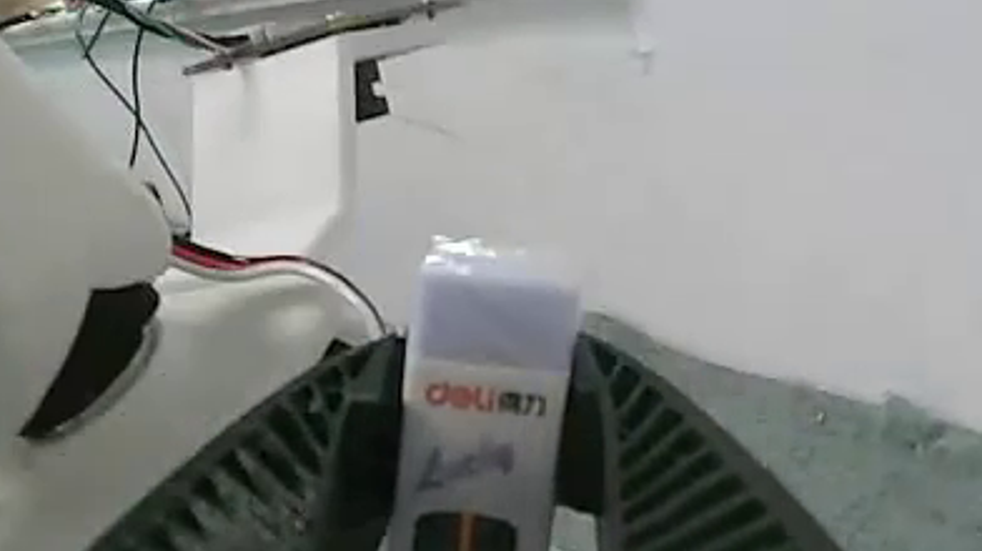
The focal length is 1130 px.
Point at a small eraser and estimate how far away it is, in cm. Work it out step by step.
Location: (469, 499)
Endpoints: (397, 485), (554, 505)
Size in pixels = √((554 - 397)² + (505 - 485)²) = 158 px
Physical size ≈ 1.7 cm
Depth = focal length × physical size / size in pixels = 1130 × 1.7 / 158 = 12.2 cm
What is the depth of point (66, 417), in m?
0.18
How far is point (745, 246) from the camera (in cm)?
59.2
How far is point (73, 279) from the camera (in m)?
0.16
